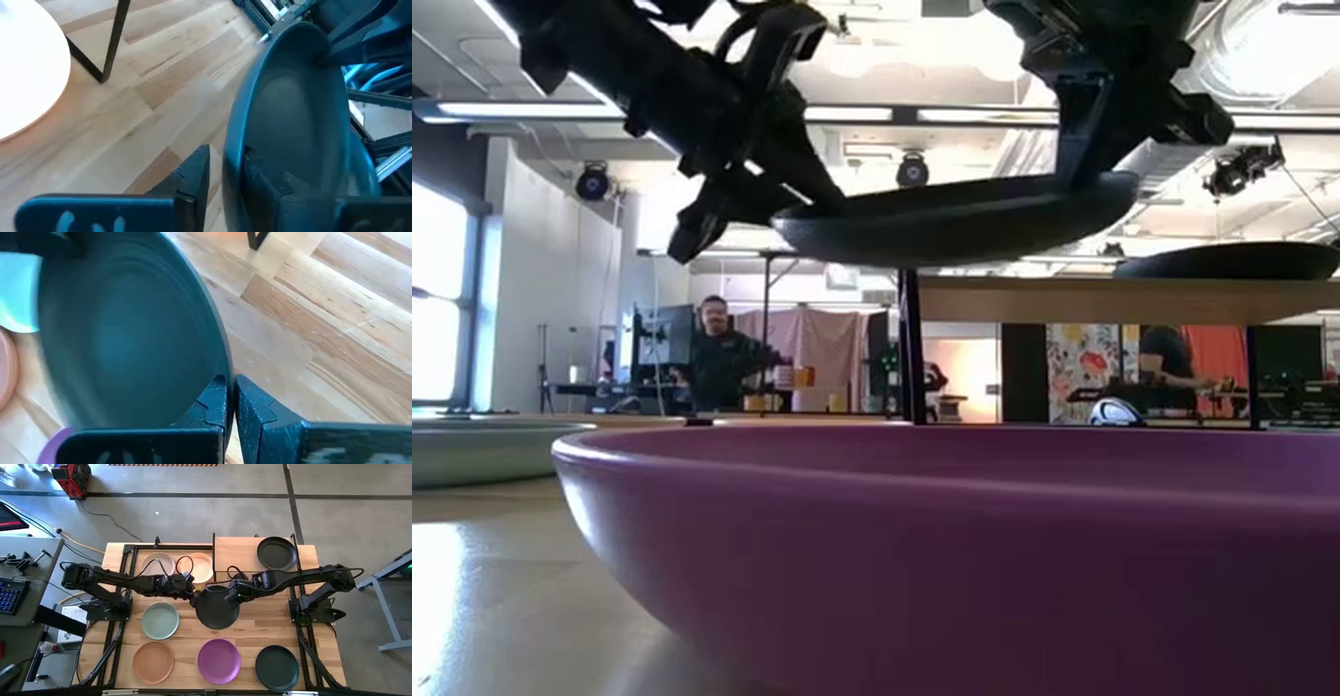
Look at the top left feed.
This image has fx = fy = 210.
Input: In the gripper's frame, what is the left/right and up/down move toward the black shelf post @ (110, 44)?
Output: left: 9.8 centimeters, up: 5.3 centimeters
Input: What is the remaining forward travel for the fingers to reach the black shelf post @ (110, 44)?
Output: 10.1 centimeters
